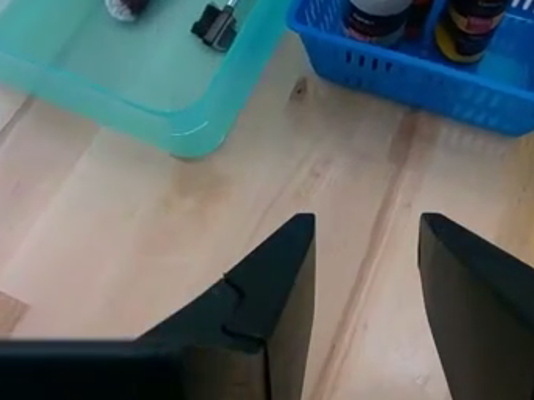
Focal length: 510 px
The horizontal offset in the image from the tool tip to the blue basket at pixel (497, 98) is 7 cm right.
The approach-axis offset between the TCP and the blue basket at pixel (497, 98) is 14 cm.
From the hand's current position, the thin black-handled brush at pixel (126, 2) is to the left.
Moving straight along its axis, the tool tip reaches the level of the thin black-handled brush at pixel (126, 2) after 22 cm.
